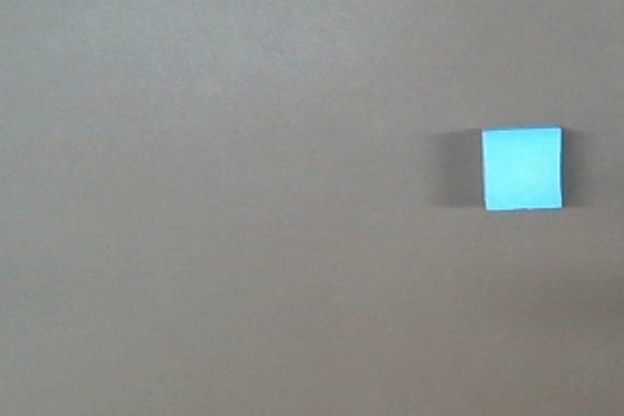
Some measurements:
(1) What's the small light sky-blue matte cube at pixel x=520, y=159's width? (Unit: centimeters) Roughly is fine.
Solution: 6
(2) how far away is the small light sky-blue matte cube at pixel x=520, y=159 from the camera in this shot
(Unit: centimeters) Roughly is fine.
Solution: 56
